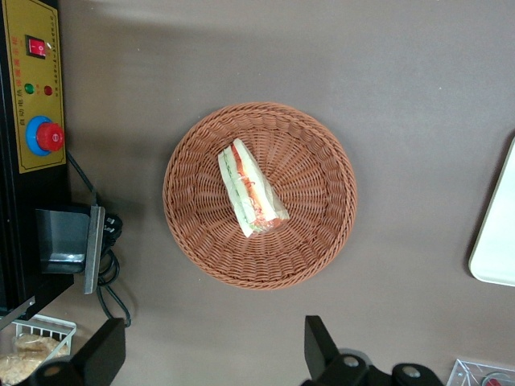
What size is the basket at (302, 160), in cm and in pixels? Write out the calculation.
Physical size ~ 29.0 cm
Edge pixels: (164, 208), (355, 184)
Size in the image = sqrt((355 - 164)**2 + (208 - 184)**2) = 193 px
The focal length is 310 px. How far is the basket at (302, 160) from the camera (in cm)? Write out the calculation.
Depth = focal length * physical size / size in the image = 310 * 29.0 / 193 = 46.6 cm
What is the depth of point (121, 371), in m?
0.643
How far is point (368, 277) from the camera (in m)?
0.550
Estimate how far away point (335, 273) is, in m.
0.552
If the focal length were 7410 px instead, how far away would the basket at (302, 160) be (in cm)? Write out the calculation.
Depth = focal length * physical size / size in the image = 7410 * 29.0 / 193 = 1113.4 cm
